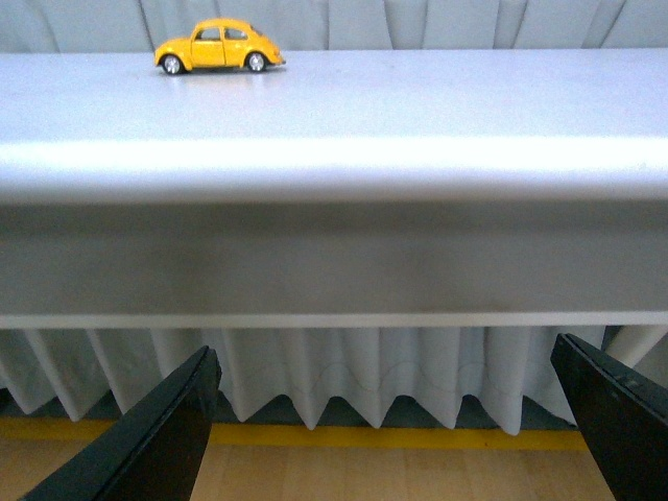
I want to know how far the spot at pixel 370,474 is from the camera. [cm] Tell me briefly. The estimated depth of the spot at pixel 370,474 from the camera is 80.3 centimetres.
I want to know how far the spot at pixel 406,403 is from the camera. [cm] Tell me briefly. The estimated depth of the spot at pixel 406,403 from the camera is 85.9 centimetres.
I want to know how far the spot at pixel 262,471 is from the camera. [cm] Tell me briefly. The estimated depth of the spot at pixel 262,471 from the camera is 80.5 centimetres.
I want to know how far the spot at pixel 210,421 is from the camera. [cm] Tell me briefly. The estimated depth of the spot at pixel 210,421 from the camera is 9.5 centimetres.
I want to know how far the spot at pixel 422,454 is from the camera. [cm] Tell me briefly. The estimated depth of the spot at pixel 422,454 from the camera is 82.4 centimetres.
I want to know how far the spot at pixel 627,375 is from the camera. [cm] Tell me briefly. The estimated depth of the spot at pixel 627,375 from the camera is 8.1 centimetres.
